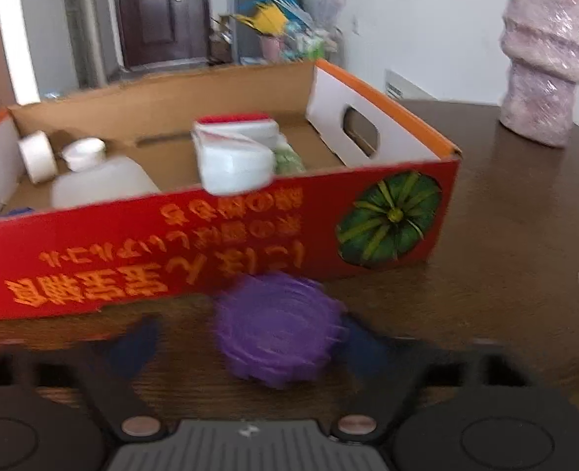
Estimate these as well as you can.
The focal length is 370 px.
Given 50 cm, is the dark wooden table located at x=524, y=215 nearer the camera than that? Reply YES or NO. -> YES.
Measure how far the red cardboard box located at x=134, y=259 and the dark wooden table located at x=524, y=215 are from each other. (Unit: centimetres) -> 28.0 cm.
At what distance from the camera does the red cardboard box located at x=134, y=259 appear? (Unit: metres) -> 0.155 m.
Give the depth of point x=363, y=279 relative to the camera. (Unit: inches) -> 7.9 in.
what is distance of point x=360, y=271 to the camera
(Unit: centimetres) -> 20.0 cm.
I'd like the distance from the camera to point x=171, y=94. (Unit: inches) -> 12.6 in.
